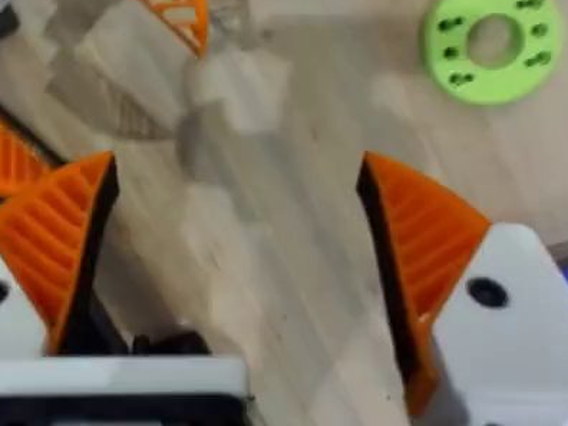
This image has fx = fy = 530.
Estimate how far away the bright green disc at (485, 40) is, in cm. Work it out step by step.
Real size ~ 8.9 cm
Opposite edges: (423, 40), (562, 40)
Apparent size = 562 - 423 = 139 px
Depth = focal length * real size / apparent size = 530 * 8.9 / 139 = 33.9 cm
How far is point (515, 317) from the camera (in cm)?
11.8
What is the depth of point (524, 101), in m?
0.377
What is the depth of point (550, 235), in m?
0.393
